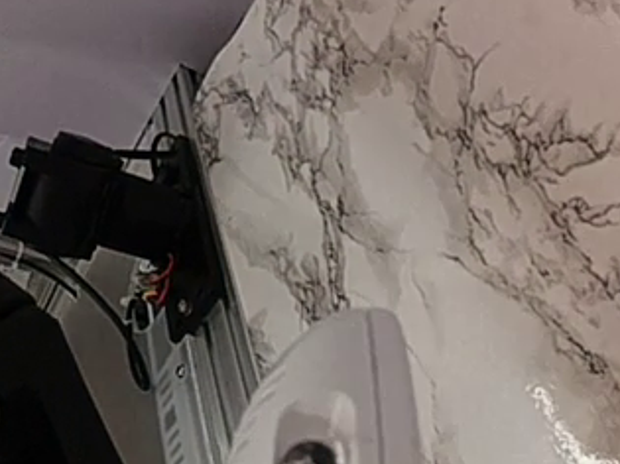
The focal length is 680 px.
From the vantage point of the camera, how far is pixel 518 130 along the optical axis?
0.931 ft

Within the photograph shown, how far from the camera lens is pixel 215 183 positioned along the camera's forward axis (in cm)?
52.9

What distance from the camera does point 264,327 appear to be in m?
0.410

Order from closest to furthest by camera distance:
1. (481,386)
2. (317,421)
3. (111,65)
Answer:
(317,421), (481,386), (111,65)

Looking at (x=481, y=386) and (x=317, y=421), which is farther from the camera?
(x=481, y=386)

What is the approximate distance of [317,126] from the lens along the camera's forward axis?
0.425m

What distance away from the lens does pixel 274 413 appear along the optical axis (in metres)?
0.062

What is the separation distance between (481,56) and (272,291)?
189 mm

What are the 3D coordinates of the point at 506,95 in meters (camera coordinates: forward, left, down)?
(0.294, -0.090, -0.061)

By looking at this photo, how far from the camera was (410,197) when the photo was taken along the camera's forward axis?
0.332 metres

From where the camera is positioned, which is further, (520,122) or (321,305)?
(321,305)

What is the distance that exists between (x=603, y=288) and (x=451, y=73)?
0.147 m

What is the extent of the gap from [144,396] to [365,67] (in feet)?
1.026

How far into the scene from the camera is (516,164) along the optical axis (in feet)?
0.920

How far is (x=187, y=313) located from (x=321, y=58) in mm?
203

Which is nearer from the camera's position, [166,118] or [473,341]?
[473,341]

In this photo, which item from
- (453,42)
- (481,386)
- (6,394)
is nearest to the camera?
(6,394)

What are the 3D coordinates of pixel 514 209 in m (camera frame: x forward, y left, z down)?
(0.274, -0.085, -0.009)

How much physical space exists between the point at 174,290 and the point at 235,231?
0.239ft

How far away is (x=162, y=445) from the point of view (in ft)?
1.563

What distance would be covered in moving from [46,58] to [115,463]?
2.028 feet

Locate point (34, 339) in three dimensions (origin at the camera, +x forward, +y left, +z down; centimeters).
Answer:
(12.4, 5.4, 2.1)

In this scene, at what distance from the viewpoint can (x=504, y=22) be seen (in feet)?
1.002
